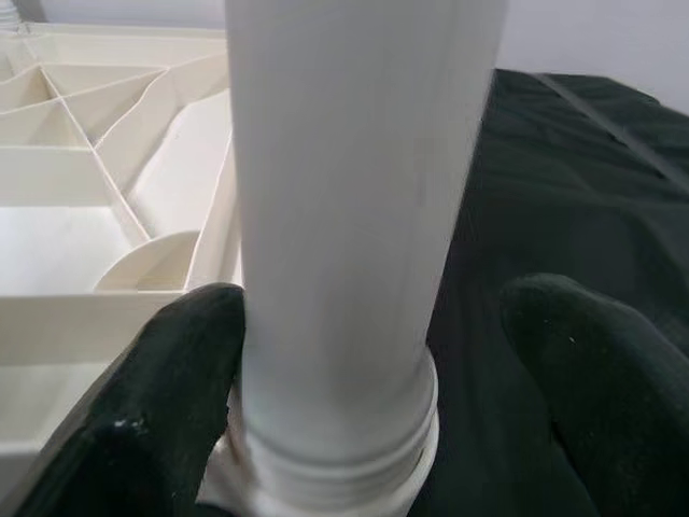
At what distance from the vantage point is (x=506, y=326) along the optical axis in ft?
0.32

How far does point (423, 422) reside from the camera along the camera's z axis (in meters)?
0.09

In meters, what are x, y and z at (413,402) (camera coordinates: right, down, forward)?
(0.015, 0.030, 0.089)

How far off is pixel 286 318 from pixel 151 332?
0.87 inches

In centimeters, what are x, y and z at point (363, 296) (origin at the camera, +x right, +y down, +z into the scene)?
(0.3, 0.7, 7.0)

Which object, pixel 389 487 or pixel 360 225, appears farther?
pixel 389 487

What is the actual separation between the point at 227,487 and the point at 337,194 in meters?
0.07

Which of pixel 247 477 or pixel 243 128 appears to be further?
pixel 247 477

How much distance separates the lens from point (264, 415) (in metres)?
0.09

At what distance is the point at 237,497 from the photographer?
0.09 m

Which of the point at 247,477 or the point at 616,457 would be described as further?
the point at 247,477

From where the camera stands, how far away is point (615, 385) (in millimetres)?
65

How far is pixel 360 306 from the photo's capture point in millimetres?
71

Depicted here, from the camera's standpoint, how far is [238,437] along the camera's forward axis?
0.09 m

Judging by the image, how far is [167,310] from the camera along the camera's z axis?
0.258 ft

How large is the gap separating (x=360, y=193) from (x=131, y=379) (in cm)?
4.2

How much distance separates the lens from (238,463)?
0.306 ft

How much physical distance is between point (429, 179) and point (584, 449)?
5.2cm

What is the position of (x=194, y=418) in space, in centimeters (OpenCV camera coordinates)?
(-2.3, 2.5, 6.7)

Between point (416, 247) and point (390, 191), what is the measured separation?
0.01 m
